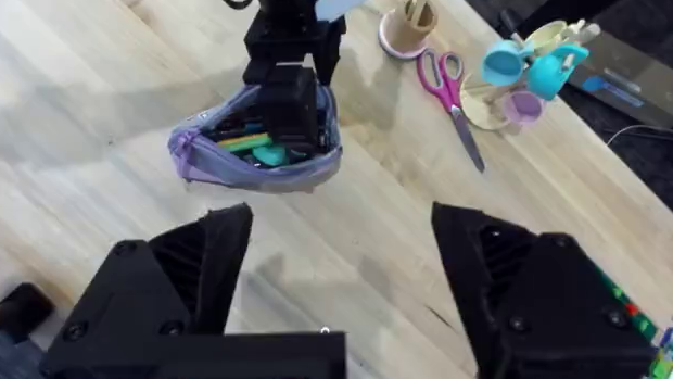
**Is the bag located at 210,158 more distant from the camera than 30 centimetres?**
Yes.

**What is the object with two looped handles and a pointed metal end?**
It is a pair of scissors.

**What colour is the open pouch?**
Light purple

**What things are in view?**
Scissors, an open pouch with items inside, small cups on a rack, a wooden cup, black grippers, a table

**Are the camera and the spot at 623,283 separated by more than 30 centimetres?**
Yes.

